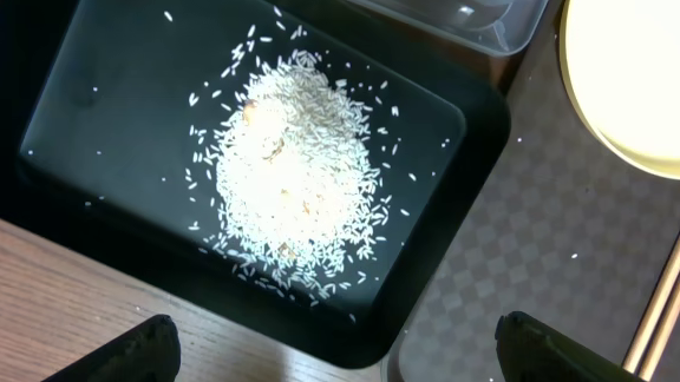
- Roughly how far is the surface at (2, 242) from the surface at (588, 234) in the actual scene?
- 15.7 inches
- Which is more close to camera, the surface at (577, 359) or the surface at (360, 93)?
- the surface at (577, 359)
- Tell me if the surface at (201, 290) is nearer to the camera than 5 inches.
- nope
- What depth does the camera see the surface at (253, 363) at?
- 10.7 inches
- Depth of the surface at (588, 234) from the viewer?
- 10.6 inches
